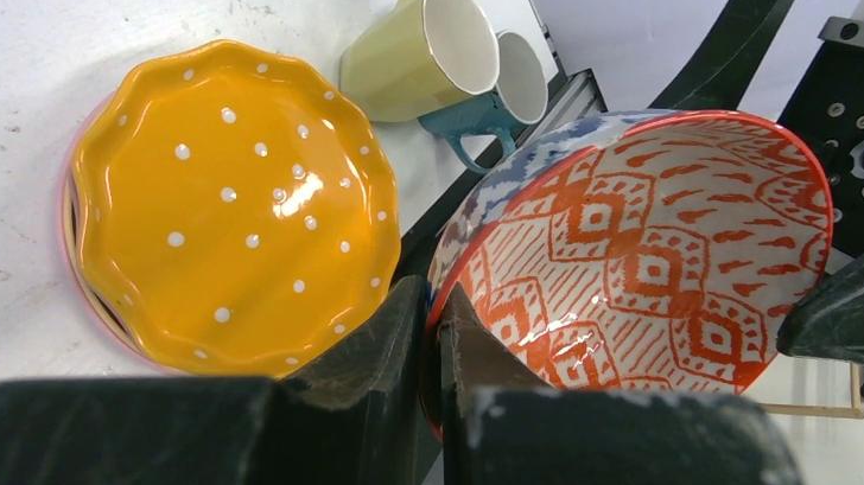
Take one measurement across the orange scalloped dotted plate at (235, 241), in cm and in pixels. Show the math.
True size ≈ 19.0 cm
Edge pixels: (78, 217), (396, 200)
Size in pixels = √((396 − 78)² + (217 − 200)²) = 318 px
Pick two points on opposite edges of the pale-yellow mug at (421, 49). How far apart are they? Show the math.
True size ≈ 8.3 cm
Edge pixels: (386, 16), (470, 96)
Size in pixels = √((470 − 386)² + (96 − 16)²) = 116 px
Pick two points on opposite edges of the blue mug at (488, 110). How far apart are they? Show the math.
True size ≈ 11.1 cm
Edge pixels: (452, 149), (538, 58)
Size in pixels = √((538 − 452)² + (149 − 58)²) = 125 px
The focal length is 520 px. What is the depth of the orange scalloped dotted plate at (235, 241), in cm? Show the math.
Depth = focal length × true size ÷ size in pixels = 520 × 19.0 ÷ 318 = 31.1 cm
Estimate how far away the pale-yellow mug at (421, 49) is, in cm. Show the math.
Depth = focal length × true size ÷ size in pixels = 520 × 8.3 ÷ 116 = 37.2 cm
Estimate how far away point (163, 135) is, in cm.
26.5
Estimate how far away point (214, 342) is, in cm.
27.4
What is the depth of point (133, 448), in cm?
3.1
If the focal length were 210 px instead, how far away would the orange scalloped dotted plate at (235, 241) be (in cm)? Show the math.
Depth = focal length × true size ÷ size in pixels = 210 × 19.0 ÷ 318 = 12.5 cm
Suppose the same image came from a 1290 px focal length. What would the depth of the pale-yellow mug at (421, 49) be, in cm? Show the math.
Depth = focal length × true size ÷ size in pixels = 1290 × 8.3 ÷ 116 = 92.3 cm
